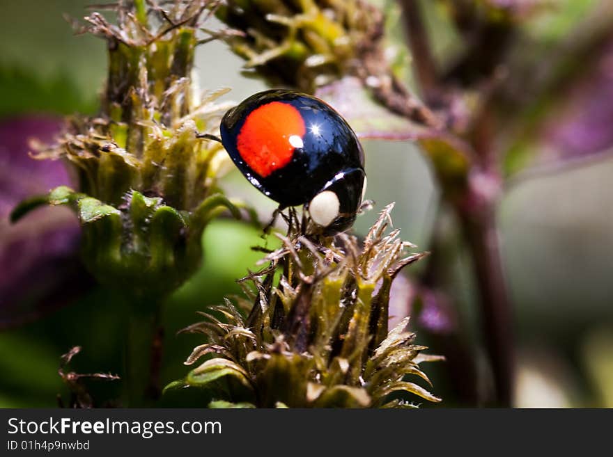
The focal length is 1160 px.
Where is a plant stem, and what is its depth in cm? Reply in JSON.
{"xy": [492, 298], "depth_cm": 6.2}
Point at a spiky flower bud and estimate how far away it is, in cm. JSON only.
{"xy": [312, 330], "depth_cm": 3.9}
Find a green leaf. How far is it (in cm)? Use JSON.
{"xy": [44, 199], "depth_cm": 4.5}
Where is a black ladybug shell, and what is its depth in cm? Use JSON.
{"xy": [295, 148], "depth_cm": 4.3}
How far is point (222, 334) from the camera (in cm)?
4.1
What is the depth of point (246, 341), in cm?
4.0
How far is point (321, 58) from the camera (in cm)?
4.9
